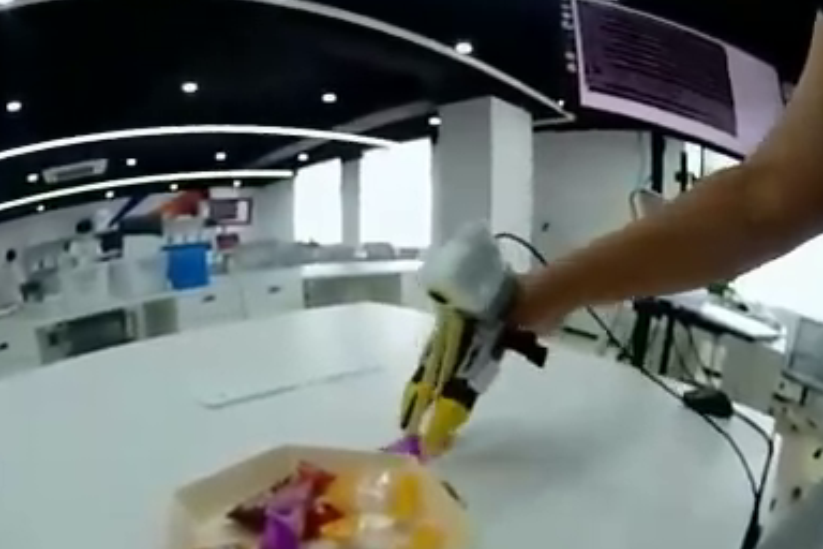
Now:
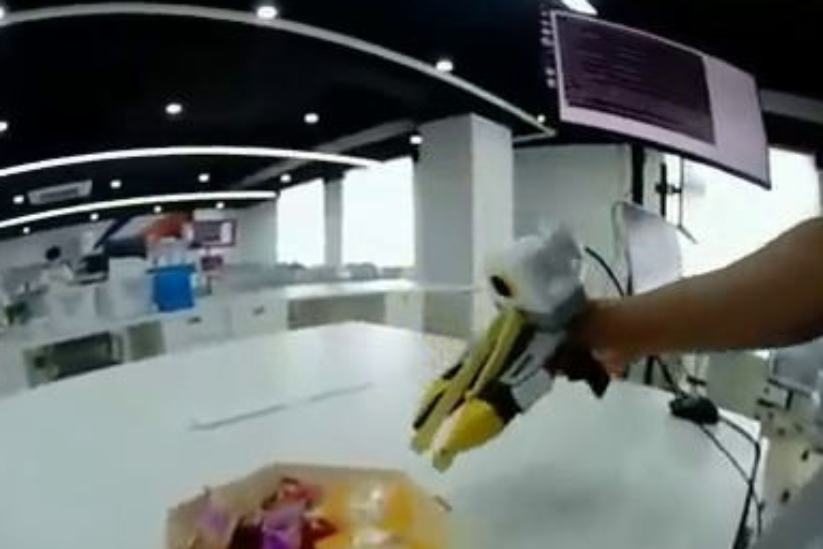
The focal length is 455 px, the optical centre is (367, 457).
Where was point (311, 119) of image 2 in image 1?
[329, 98]
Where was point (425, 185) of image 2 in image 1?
[443, 167]
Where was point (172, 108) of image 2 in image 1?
[188, 87]
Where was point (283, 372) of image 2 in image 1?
[296, 352]
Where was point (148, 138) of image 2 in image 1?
[164, 117]
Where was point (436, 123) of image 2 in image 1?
[455, 105]
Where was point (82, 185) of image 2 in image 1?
[97, 163]
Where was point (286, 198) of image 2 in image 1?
[303, 177]
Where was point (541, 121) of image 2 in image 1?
[561, 105]
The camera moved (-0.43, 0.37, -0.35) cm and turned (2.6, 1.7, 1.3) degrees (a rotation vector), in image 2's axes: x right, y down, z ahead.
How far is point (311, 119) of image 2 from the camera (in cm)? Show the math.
Same point in image 1: (329, 98)
Lens distortion: too large to triangulate
Depth by eye ≈ 395.9 cm
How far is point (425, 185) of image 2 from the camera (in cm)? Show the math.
Same point in image 1: (443, 167)
Lens distortion: too large to triangulate
Depth by eye ≈ 416.6 cm
